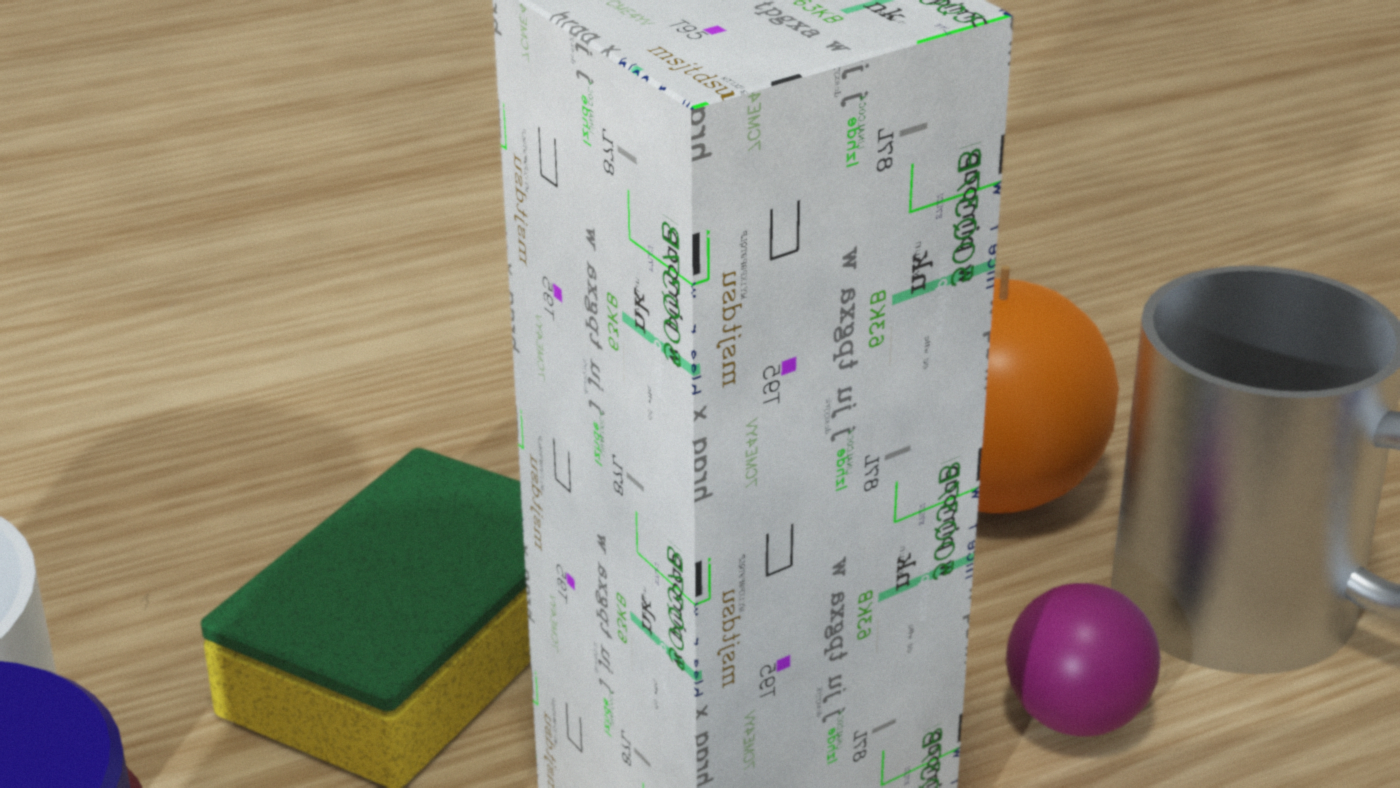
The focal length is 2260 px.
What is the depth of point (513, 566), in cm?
60.3
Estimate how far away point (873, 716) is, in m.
0.511
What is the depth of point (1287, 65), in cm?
95.5
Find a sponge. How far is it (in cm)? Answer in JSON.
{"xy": [381, 621], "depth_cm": 58.3}
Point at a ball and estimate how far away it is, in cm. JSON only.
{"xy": [1083, 659], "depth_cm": 56.9}
